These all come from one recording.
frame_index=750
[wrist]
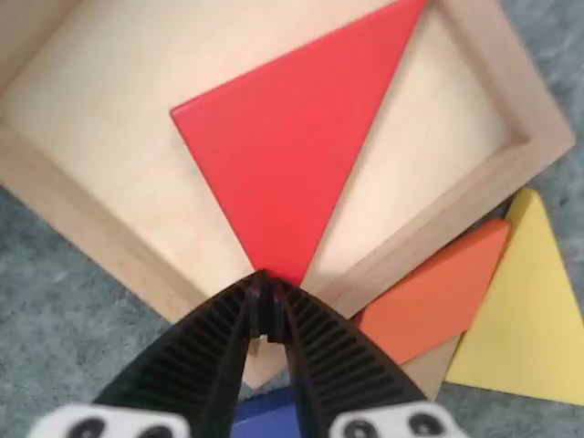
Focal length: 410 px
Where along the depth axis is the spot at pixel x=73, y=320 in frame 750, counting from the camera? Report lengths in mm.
Estimated at 132 mm.

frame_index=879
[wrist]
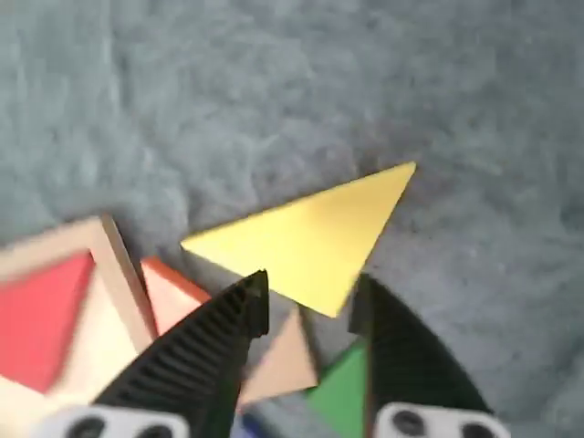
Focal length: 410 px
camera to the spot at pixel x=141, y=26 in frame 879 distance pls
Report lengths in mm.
About 158 mm.

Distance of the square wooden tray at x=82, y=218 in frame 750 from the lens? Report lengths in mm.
115 mm or so.

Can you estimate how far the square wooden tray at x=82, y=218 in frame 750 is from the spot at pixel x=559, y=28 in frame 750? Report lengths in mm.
Straight line: 140 mm.

